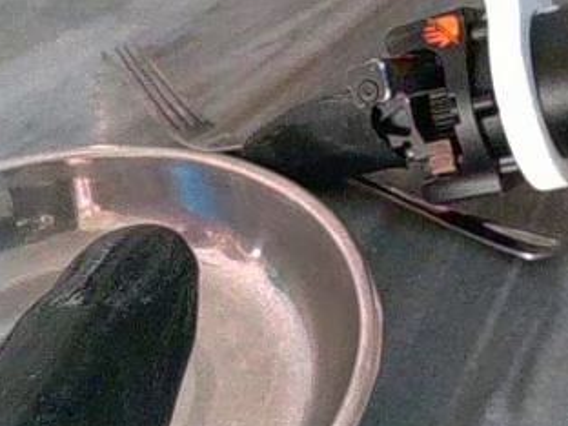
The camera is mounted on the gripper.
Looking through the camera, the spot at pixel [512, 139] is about 0.214 meters away.
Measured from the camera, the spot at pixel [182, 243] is 0.099 meters away.
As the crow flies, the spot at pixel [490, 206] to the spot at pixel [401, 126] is 0.048 meters.
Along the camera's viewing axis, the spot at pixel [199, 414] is 0.193 meters out.
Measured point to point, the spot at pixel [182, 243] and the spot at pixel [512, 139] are 0.143 meters apart.
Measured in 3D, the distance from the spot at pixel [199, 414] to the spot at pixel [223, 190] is 0.073 meters.
